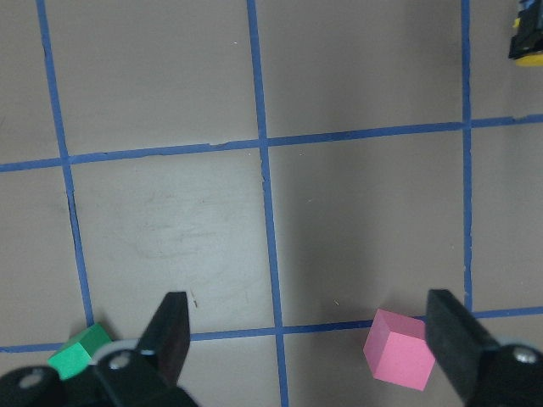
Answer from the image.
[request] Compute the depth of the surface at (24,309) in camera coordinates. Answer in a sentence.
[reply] The depth of the surface at (24,309) is 19.7 in.
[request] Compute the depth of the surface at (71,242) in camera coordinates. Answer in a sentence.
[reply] The depth of the surface at (71,242) is 19.2 in.
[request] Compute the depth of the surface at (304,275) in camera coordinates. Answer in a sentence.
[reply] The depth of the surface at (304,275) is 19.4 in.
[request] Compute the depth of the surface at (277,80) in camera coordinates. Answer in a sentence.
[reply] The depth of the surface at (277,80) is 18.0 in.
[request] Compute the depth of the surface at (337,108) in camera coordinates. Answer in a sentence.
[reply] The depth of the surface at (337,108) is 18.1 in.
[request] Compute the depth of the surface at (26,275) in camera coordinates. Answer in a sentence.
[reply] The depth of the surface at (26,275) is 19.5 in.
